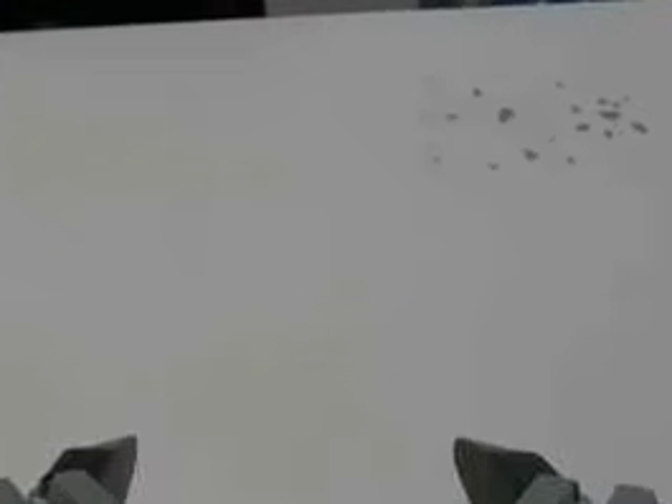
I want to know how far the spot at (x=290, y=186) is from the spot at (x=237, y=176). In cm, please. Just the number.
3.3
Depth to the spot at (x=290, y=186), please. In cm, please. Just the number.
44.6
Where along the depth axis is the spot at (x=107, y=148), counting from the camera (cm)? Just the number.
49.1
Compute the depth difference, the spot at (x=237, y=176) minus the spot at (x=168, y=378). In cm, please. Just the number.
11.7
